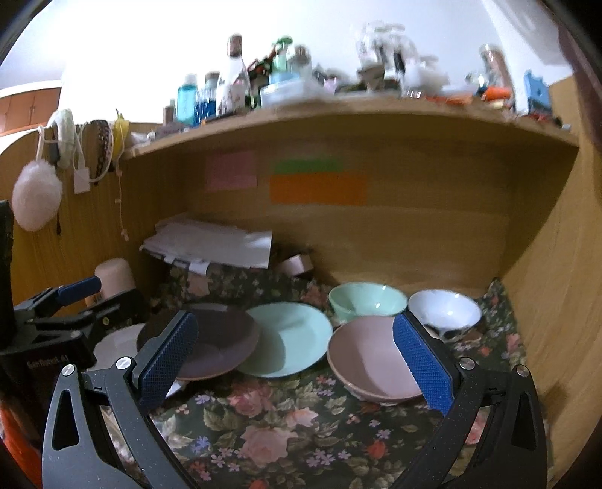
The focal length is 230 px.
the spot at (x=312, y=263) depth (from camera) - 0.514 m
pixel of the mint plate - (x=290, y=339)
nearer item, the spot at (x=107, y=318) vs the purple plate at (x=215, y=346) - the spot at (x=107, y=318)
